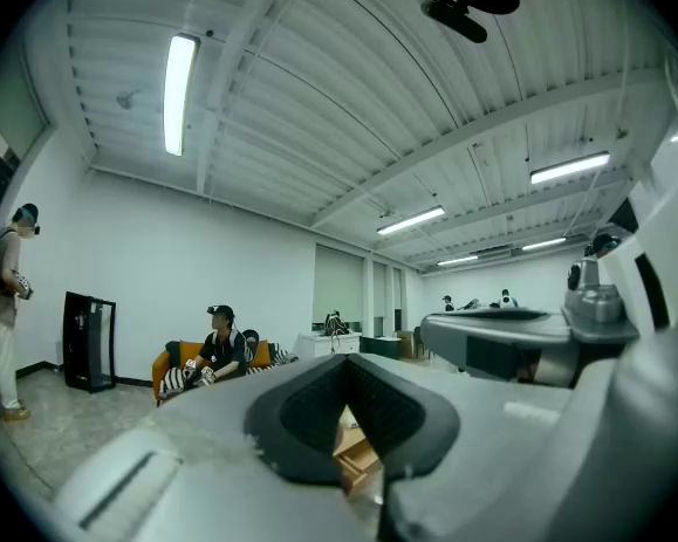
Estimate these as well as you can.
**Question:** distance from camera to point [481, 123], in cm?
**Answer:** The camera is 104.6 cm from point [481, 123].

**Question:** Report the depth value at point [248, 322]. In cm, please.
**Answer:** 235.5 cm.

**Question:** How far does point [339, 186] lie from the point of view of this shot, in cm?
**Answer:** 225.0 cm from the camera.

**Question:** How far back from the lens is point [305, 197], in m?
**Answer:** 2.450 m from the camera.

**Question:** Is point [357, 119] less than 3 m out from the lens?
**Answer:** yes

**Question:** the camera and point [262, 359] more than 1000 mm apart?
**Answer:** yes

